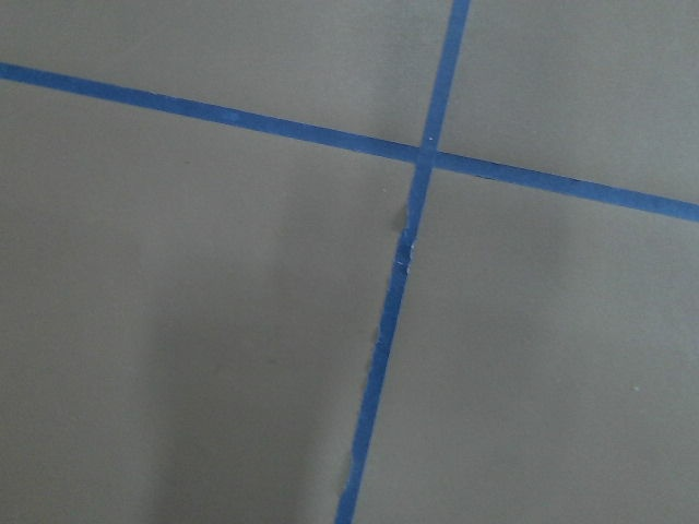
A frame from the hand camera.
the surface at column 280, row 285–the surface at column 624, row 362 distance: 8.2in
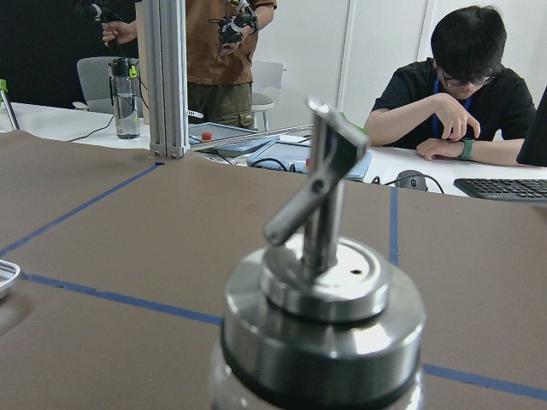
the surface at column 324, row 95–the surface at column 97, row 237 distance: 86.8in
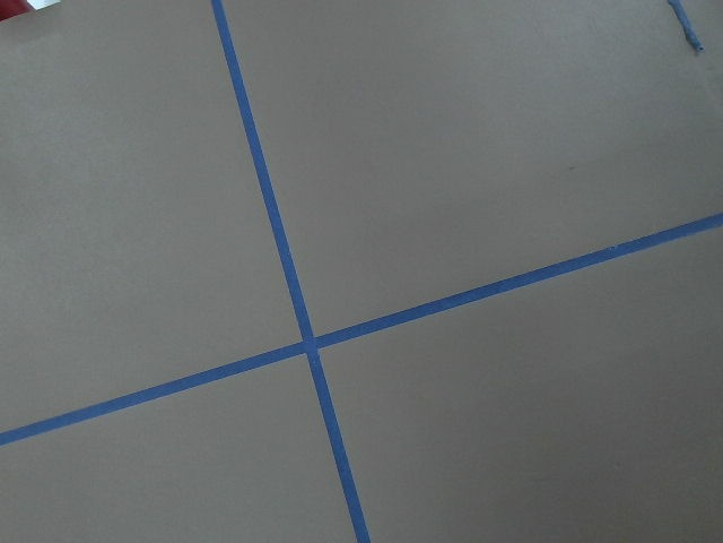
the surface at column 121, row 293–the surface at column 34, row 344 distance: 3.5in
